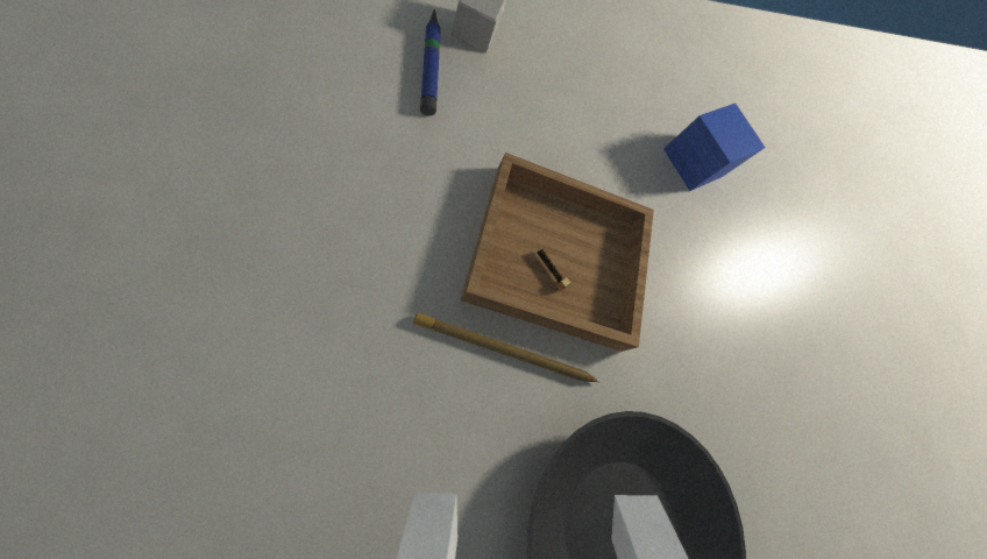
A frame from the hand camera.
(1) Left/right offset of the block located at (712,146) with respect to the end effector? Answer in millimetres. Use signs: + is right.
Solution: 158
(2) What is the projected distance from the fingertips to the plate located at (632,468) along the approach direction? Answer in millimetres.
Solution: 130
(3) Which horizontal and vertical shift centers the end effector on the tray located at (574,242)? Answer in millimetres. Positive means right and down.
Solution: (45, -53)
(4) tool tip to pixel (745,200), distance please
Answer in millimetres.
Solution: 364
